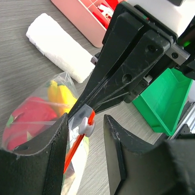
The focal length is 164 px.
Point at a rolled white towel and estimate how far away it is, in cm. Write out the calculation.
Pixel: (59, 47)
Edges: (50, 60), (71, 37)
Apparent size = sqrt((71 - 50)^2 + (60 - 37)^2) = 31 px
True size ≈ 8.0 cm
Depth = focal length * true size / apparent size = 164 * 8.0 / 31 = 42.3 cm
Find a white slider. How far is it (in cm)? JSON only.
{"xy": [87, 124], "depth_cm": 15.5}
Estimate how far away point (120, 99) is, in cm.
20.5
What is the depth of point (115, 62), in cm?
15.3
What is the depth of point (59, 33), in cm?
39.9
